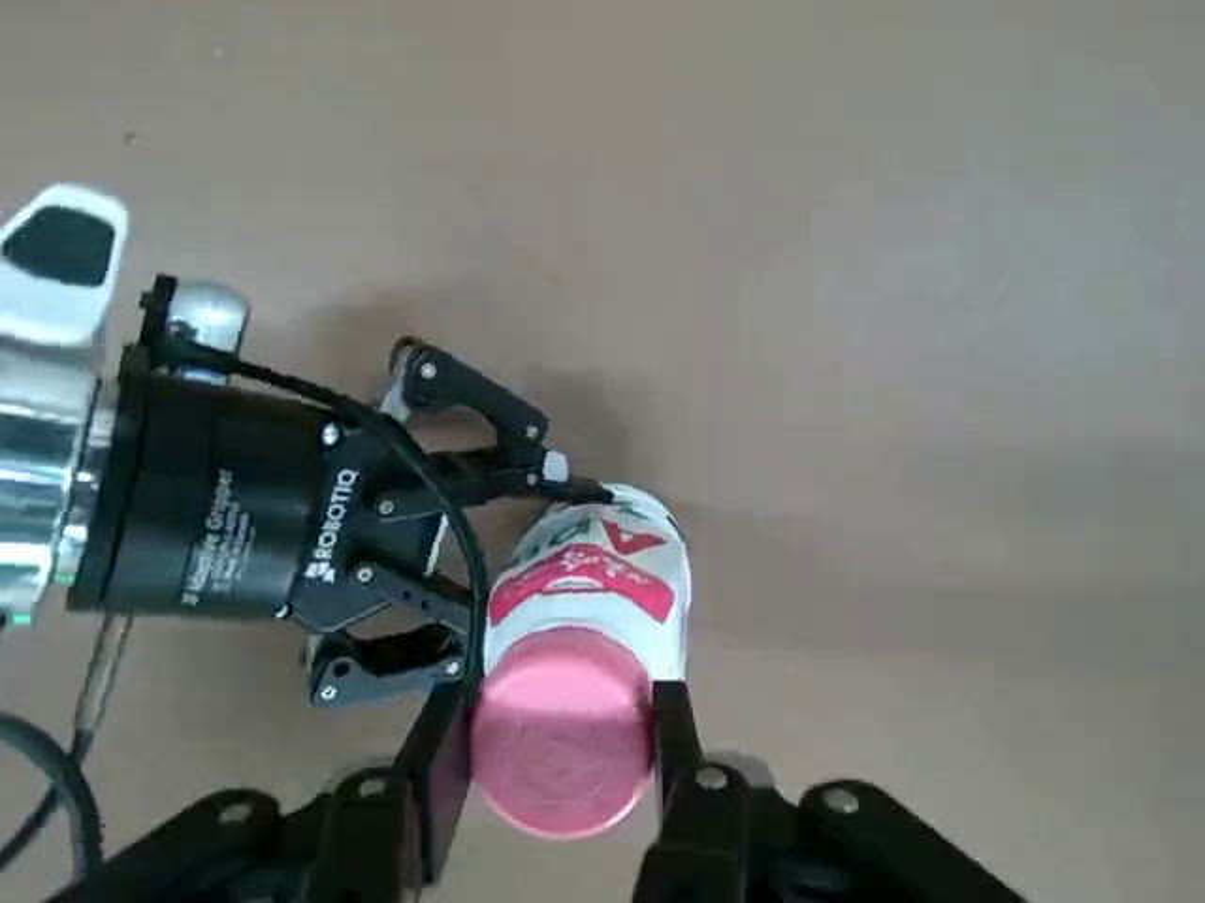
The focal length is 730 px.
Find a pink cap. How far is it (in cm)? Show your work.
Pixel: (562, 723)
Edge pixels: (562, 629), (562, 838)
Span in pixels = 838 − 629 = 209 px
True span ≈ 3.9 cm
Depth = focal length × true span / span in pixels = 730 × 3.9 / 209 = 13.6 cm
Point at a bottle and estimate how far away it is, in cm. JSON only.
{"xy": [592, 593], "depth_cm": 16.9}
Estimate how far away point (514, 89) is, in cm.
32.6
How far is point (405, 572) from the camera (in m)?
0.266
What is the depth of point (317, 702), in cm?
26.7
